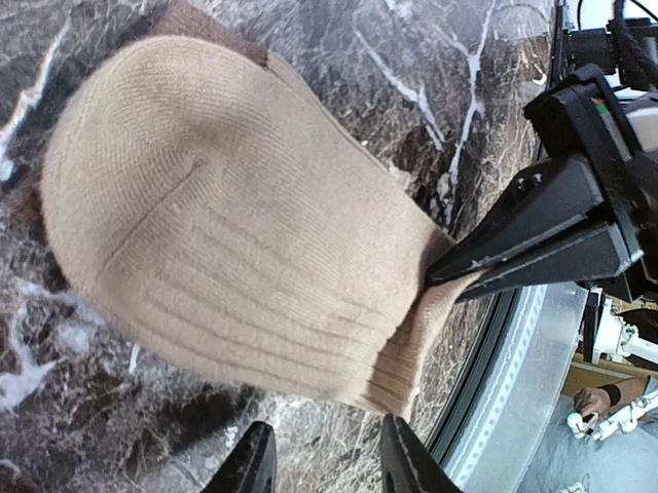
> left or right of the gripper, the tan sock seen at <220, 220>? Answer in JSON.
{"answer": "left"}
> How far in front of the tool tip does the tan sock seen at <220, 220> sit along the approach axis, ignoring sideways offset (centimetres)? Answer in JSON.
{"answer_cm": 1.8}
